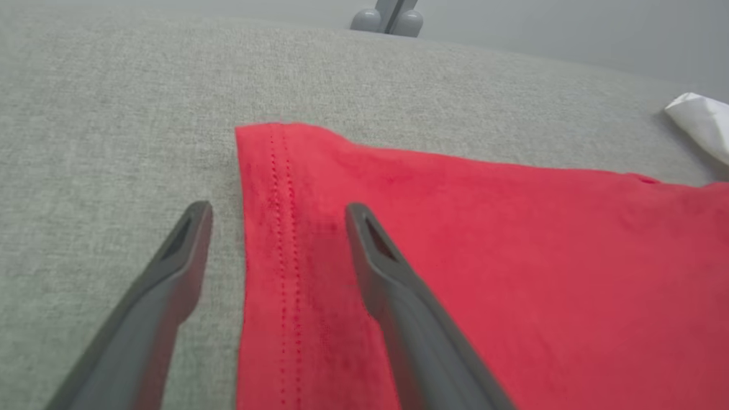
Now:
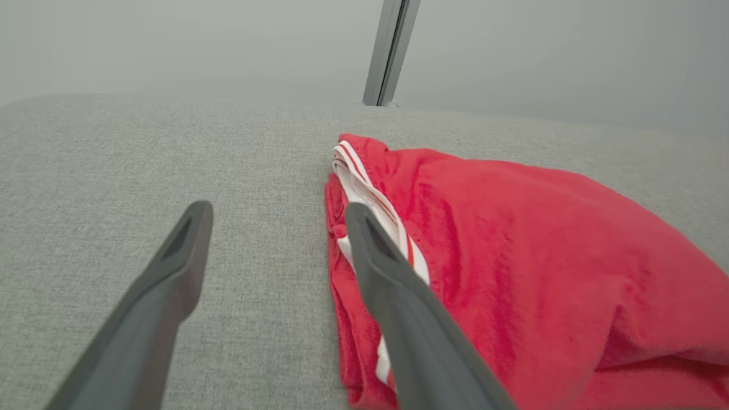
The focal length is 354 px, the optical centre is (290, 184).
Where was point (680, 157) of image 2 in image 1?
out of view
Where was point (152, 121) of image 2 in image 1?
[18, 85]
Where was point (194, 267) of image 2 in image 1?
on the gripper
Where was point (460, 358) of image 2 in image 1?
on the gripper
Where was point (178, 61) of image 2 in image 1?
out of view
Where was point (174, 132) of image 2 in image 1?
[62, 125]
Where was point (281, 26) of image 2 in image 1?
out of view
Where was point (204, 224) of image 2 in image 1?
on the gripper
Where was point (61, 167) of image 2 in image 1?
out of view
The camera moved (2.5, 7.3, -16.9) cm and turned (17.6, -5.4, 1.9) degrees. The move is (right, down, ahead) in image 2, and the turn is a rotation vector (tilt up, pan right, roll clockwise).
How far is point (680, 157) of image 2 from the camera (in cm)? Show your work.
Match in image 1: out of view, so can't triangulate
Depth ≈ 33.4 cm
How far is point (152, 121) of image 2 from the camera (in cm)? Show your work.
Match in image 1: (18, 85)
Lens distortion: small
With the camera's turn undone = (18, 85) rotated by (-17.6, 5.4, -1.9) degrees = (74, 206)
Shift in y = 206 - 121 = 85 px
Pixels from centre = 206 - 184 = 22 px
Depth = (focal length * move down - pixels from centre * move ahead) / shift = (354 * 7.3 - 22 * (-16.9)) / 85 = (2584.2 - (-371.8)) / 85 = 2956 / 85 = 34.8 cm
